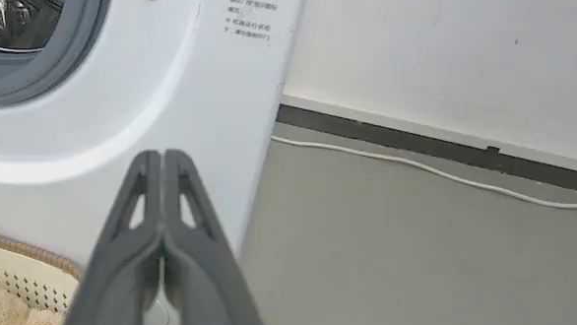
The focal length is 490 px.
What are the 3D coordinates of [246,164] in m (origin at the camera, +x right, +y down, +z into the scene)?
(-0.032, 0.002, 0.372)

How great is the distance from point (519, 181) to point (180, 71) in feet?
2.701

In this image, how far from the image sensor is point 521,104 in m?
0.923

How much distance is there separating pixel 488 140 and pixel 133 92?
755 millimetres

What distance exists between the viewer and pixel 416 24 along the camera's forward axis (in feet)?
2.791

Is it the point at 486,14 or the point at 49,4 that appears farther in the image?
the point at 486,14

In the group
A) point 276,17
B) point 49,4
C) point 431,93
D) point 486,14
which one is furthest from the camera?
point 431,93

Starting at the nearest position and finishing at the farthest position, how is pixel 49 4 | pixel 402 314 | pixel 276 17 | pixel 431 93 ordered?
1. pixel 276 17
2. pixel 49 4
3. pixel 402 314
4. pixel 431 93

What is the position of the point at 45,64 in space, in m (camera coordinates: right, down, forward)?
(-0.193, -0.079, 0.354)

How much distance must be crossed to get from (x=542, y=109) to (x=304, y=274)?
49.1 centimetres

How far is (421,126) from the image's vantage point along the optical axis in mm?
963

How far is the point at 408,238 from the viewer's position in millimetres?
848

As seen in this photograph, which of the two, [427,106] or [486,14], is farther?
[427,106]

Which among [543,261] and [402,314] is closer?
[402,314]

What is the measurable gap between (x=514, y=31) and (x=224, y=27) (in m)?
0.669

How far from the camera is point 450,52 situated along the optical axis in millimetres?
877

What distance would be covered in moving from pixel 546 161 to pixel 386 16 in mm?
383

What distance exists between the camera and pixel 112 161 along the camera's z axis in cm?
38.6

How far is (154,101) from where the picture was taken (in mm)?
360

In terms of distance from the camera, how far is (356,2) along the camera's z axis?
0.837 meters

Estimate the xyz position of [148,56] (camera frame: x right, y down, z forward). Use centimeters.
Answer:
(-10.2, -7.9, 34.3)

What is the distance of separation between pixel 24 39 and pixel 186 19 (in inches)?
9.02

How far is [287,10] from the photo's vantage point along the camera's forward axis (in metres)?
0.295
